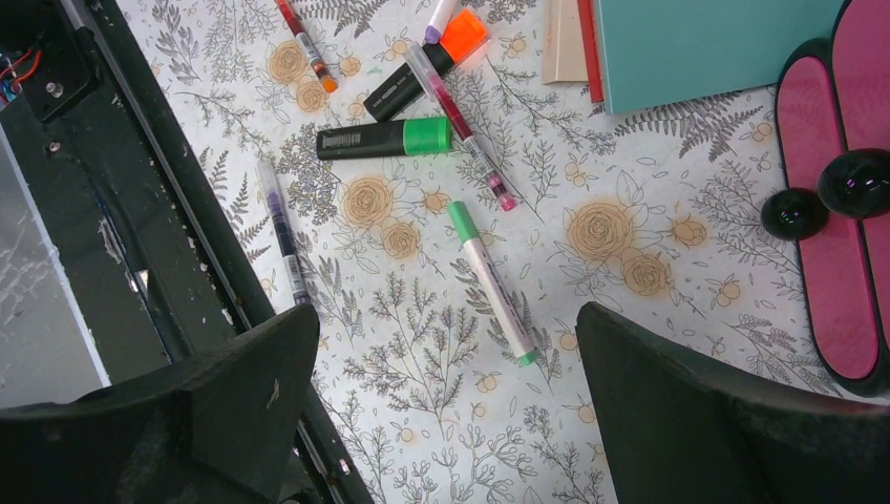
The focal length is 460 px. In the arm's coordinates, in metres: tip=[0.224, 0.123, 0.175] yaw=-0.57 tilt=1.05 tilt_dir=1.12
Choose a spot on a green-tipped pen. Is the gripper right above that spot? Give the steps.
Green-tipped pen: pixel (489, 281)
Where the gripper would land: (502, 323)
Gap right in the picture ~ -0.007 m
Gap up in the picture ~ 0.028 m
Picture right, in the arm's axes = (cos(yaw), sin(yaw)) = (cos(-0.57), sin(-0.57)) = (0.842, -0.540)
Picture up, in the arm's axes = (-sin(yaw), cos(yaw)) = (0.540, 0.842)
Move = gap right * picture right + gap up * picture up = -0.007 * (0.842, -0.540) + 0.028 * (0.540, 0.842) = (0.009, 0.027) m
Goal = tip + move = (0.224, 0.123) + (0.009, 0.027) = (0.233, 0.150) m
Length of the move = sqrt(0.009**2 + 0.027**2) = 0.028 m
Lined up (within 0.02 m)? 0.028 >= 0.02, so no
